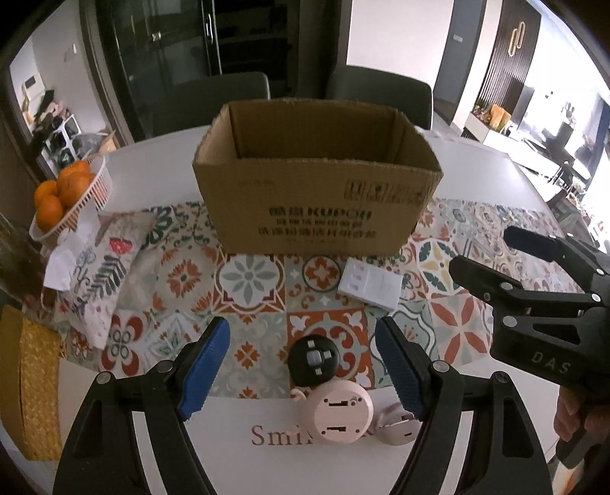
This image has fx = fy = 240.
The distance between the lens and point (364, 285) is twenty-seven centimetres.
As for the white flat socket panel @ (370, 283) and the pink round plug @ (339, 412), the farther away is the white flat socket panel.
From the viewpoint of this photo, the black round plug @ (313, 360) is twenty-two centimetres away.
